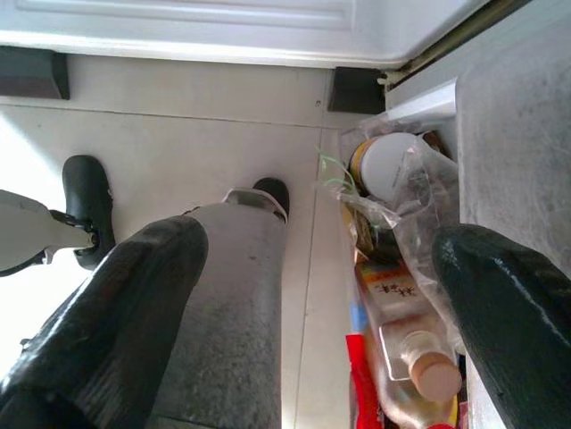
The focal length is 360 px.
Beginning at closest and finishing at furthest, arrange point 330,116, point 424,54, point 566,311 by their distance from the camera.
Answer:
point 566,311, point 424,54, point 330,116

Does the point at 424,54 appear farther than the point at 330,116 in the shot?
No

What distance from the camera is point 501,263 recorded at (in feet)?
0.24

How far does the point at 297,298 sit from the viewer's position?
25.90 inches

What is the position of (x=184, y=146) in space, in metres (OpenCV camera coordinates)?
(-0.173, -0.108, 0.603)

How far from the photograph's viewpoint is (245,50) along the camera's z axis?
47.8cm

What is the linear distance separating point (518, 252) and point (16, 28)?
24.72 inches

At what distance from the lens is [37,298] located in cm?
65.6

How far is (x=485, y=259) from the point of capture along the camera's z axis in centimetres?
7.8

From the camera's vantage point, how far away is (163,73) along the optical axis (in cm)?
57.8

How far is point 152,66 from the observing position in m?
0.57

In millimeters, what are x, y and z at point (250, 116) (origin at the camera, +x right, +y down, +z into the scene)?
(-60, -155, 591)

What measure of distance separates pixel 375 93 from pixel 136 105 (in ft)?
1.27

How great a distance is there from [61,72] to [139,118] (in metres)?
0.13

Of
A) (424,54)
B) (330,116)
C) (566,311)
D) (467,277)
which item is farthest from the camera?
(330,116)

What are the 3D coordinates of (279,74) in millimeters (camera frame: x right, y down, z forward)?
(-11, -217, 572)

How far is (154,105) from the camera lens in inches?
23.24

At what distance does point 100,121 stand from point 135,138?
0.06m

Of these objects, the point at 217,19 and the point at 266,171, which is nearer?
the point at 217,19

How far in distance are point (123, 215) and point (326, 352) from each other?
0.45 m

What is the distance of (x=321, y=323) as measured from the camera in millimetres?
665

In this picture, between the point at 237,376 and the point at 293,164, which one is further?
the point at 293,164
